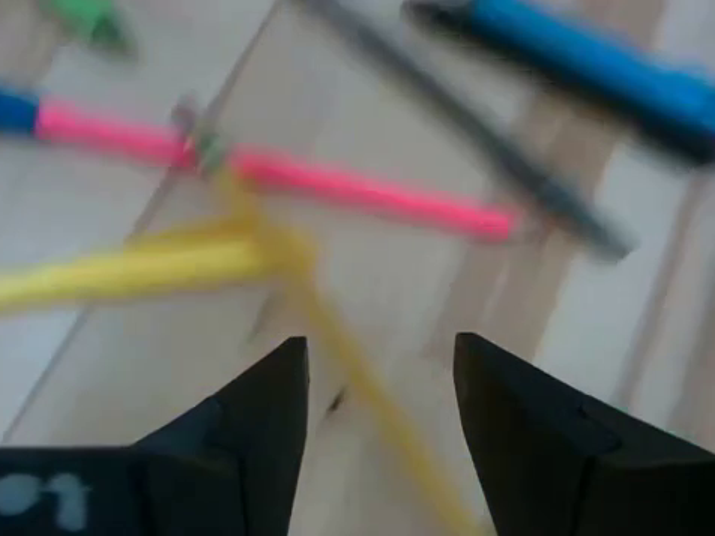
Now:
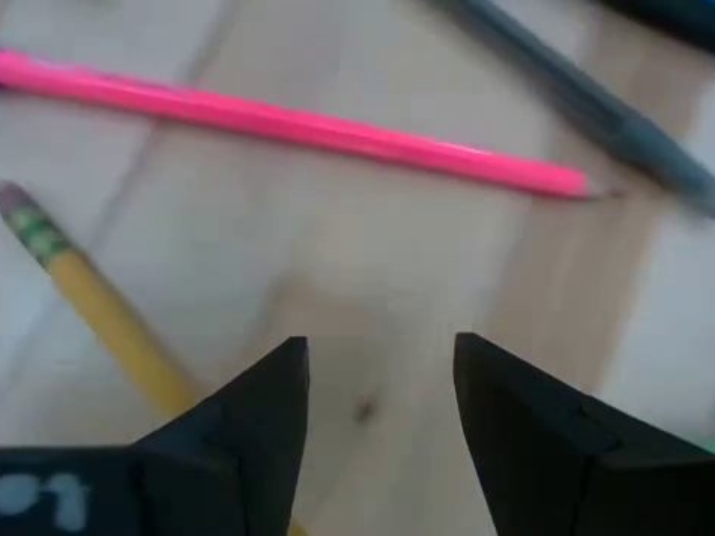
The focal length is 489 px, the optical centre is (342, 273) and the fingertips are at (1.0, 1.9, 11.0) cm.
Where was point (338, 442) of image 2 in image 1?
[314, 442]
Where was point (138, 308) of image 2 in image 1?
[152, 325]
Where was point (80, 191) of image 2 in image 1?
[104, 227]
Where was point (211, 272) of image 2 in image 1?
[213, 294]
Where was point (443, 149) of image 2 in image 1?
[400, 195]
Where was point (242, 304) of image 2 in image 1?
[237, 319]
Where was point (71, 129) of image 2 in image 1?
[99, 175]
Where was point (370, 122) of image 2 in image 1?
[343, 172]
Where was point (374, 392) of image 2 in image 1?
[341, 397]
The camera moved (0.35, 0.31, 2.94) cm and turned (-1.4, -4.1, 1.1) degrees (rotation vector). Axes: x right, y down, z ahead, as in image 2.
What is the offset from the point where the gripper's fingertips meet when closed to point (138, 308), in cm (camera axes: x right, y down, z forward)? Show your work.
In image 1: (152, 325)
Lens distortion: small
Corrected for the turn = (152, 325) rotated by (1.4, 4.1, -1.1) degrees = (193, 315)
Shift in x = 193 − 138 = 55 px
Pixels from centre = 193 − 342 = -149 px
Depth = (focal length × move right − pixels from centre × move ahead) ÷ shift = (489 × 0.35 − (-149) × 2.94) ÷ 55 = (171.15 − (-438.06)) ÷ 55 = 609.21 ÷ 55 = 11.1 cm
Right of the camera = (x − centre x) × depth ÷ focal length = (138 − 342) × 11.1 ÷ 489 = -4.6 cm
Down from the camera = (y − centre y) × depth ÷ focal length = (308 − 273) × 11.1 ÷ 489 = 0.8 cm
Offset = (right, down, depth) − fingertips = (-4.6, 0.8, 11.1) − (1.0, 1.9, 11.0) = (-5.6, -1.1, 0.1) cm
Would the fingertips close on that exact spot? no
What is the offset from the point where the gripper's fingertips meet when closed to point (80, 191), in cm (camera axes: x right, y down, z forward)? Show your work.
In image 1: (104, 227)
Lens distortion: small
Corrected for the turn = (104, 227) rotated by (1.4, 4.1, -1.1) degrees = (144, 221)
Shift in x = 144 − 80 = 64 px
Pixels from centre = 144 − 342 = -198 px
Depth = (focal length × move right − pixels from centre × move ahead) ÷ shift = (489 × 0.35 − (-198) × 2.94) ÷ 64 = (171.15 − (-582.12)) ÷ 64 = 753.27 ÷ 64 = 11.8 cm
Right of the camera = (x − centre x) × depth ÷ focal length = (80 − 342) × 11.8 ÷ 489 = -6.3 cm
Down from the camera = (y − centre y) × depth ÷ focal length = (191 − 273) × 11.8 ÷ 489 = -2.0 cm
Offset = (right, down, depth) − fingertips = (-6.3, -2.0, 11.8) − (1.0, 1.9, 11.0) = (-7.3, -3.9, 0.8) cm
Would the fingertips close on that exact spot? no
